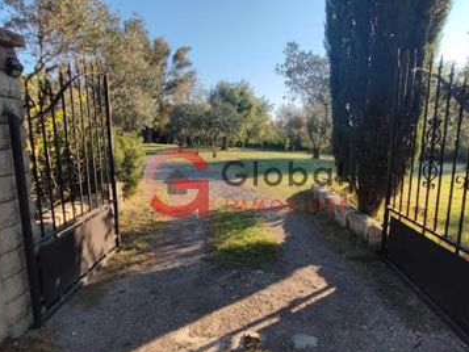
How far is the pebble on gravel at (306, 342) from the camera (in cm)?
268.0
